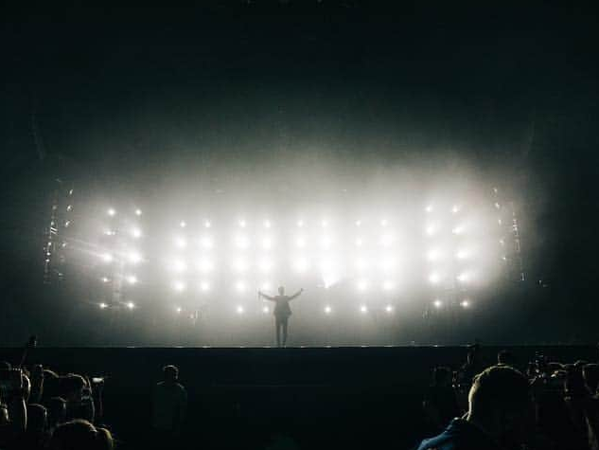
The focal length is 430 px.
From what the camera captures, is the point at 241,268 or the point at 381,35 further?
the point at 241,268

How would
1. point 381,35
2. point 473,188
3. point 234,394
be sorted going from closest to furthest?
1. point 234,394
2. point 381,35
3. point 473,188

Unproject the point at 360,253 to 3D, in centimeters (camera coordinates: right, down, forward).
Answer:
(336, 156, 2405)

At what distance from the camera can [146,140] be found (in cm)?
2316

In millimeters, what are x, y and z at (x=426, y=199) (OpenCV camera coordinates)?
(6922, -1428, 23594)

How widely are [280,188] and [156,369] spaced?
14.6 meters

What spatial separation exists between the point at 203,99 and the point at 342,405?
17.2 meters

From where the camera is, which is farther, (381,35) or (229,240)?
(229,240)

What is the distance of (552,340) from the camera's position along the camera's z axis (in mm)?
19946

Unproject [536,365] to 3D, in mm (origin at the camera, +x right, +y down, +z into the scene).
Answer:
(4805, 2841, 8964)

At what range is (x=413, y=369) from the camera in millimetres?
11314

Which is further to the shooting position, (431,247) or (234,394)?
(431,247)

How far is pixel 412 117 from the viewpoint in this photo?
22218 mm

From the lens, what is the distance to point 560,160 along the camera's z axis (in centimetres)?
1985

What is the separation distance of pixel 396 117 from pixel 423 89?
80.7 inches

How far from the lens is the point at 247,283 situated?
24.2 meters

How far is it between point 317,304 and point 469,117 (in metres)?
13.1

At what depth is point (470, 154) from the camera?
73.1 ft

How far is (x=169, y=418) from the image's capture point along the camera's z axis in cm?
792

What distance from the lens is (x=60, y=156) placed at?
21.8 meters

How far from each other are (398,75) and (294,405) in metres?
16.2

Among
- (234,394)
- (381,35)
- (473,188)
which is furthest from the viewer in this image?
(473,188)

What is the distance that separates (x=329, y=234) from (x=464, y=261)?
7163mm
